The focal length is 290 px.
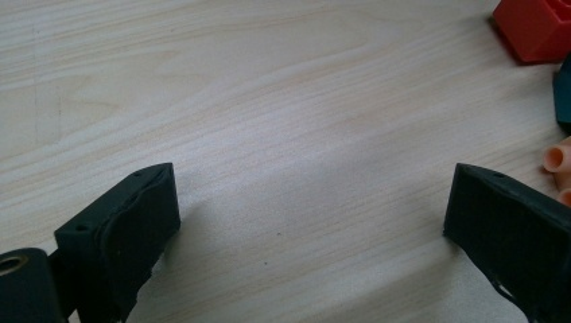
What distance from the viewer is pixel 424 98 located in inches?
4.77

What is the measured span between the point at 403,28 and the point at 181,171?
0.12 metres

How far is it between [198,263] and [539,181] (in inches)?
4.79

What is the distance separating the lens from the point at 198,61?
0.13 meters

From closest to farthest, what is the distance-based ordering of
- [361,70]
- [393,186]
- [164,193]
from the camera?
[164,193] → [393,186] → [361,70]

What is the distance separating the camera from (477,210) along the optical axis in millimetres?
76

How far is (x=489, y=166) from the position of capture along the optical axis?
107 millimetres

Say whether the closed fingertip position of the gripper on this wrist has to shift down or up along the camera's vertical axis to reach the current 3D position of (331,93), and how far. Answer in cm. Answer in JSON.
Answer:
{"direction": "up", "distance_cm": 3.6}

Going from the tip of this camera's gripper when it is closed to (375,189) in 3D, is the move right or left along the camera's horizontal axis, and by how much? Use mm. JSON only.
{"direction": "right", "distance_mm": 22}

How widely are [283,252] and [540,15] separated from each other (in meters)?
0.14

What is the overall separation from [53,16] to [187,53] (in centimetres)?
7.9

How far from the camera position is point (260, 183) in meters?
0.10

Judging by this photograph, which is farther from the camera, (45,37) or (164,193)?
(45,37)

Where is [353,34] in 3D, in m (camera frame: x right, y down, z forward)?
(0.033, -0.061, 0.140)

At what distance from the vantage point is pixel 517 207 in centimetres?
6.6

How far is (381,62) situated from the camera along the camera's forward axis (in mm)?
131

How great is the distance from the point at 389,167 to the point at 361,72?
47 mm

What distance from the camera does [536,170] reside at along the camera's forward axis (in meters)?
0.11

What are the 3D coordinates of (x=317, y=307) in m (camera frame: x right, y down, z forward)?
(0.009, 0.043, 0.087)

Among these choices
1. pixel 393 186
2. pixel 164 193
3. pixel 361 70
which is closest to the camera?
pixel 164 193

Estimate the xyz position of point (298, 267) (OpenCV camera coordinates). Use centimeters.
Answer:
(0.4, 3.3, 9.2)

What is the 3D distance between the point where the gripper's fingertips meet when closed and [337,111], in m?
0.03

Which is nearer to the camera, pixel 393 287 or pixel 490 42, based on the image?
pixel 393 287

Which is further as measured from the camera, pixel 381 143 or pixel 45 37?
pixel 45 37

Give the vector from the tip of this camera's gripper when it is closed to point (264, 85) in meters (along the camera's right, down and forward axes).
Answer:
(-0.019, -0.040, 0.013)

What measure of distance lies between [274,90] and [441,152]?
0.231 ft

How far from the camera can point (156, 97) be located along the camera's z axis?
0.408 feet
